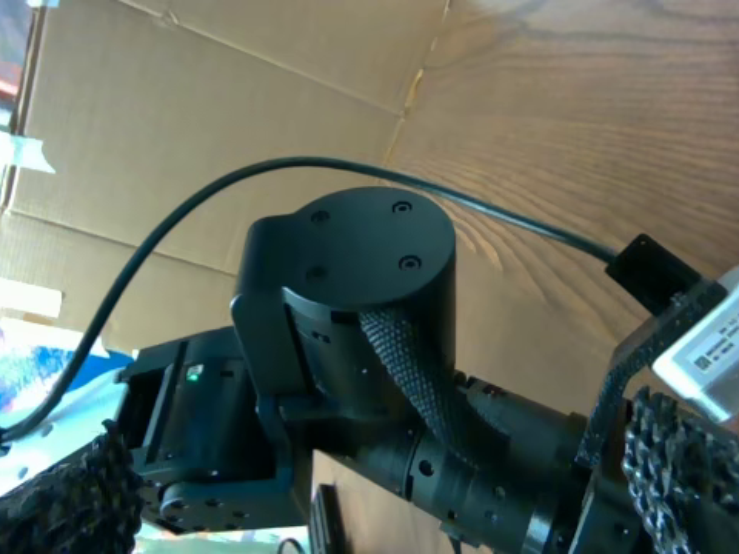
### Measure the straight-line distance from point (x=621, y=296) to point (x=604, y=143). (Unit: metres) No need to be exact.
0.13m

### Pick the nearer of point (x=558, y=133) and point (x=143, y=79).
point (x=558, y=133)

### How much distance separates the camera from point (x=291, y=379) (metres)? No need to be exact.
0.16m

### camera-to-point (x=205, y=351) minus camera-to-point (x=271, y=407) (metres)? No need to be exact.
0.04m

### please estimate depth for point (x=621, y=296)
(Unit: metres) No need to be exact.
0.32m

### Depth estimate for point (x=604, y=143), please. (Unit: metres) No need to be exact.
0.37m

